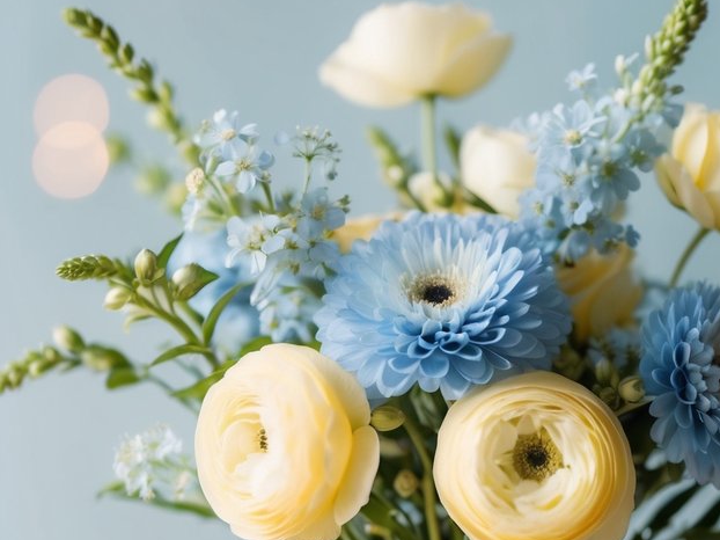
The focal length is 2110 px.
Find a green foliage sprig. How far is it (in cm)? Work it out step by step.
Location: (137, 78)
Endpoints: (75, 7), (198, 157)
Apparent size = √((198 - 75)² + (157 - 7)²) = 194 px
True size ≈ 7.0 cm
Distance from the camera = focal length · true size / apparent size = 2110 · 7.0 / 194 = 76.1 cm
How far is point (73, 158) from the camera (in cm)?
95.7
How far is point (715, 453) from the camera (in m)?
0.721
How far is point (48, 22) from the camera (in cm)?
95.4
